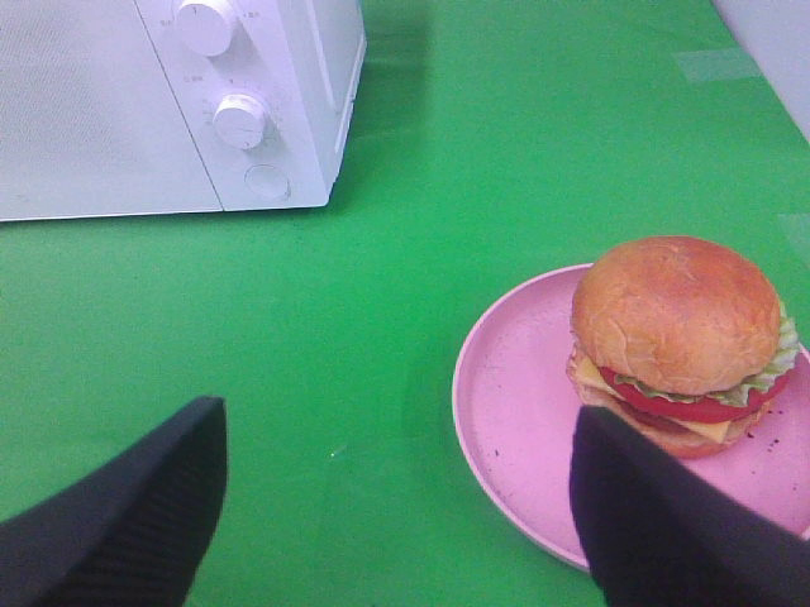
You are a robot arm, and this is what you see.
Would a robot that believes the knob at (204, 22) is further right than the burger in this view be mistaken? Yes
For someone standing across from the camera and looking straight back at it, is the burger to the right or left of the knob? Left
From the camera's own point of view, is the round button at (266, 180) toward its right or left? Left
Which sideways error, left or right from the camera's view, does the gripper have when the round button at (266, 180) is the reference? Right
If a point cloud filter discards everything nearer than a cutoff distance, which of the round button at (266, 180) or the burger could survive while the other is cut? The round button
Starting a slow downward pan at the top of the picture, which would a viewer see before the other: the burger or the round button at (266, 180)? The round button
